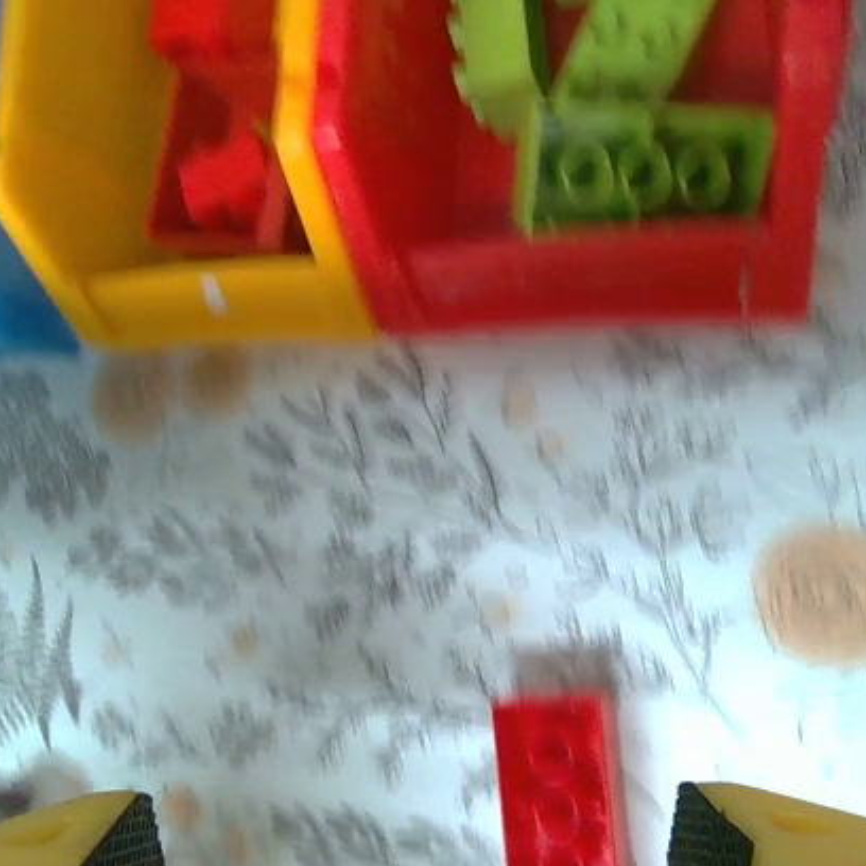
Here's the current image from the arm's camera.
(1) Does a tool sliding straight from the light green plastic brick @ (495, 32) to the light green lego brick @ (633, 47) move toward the image's left edge?
Solution: no
(2) Does moving the smaller yellow-orange plastic bin @ (85, 90) to the image centre require increasing its x-coordinate?
Solution: yes
(3) A point one quarter of the way from the light green lego brick @ (633, 47) toward the light green plastic brick @ (495, 32) lies on which side of the light green lego brick @ (633, 47), right or left?
Solution: left
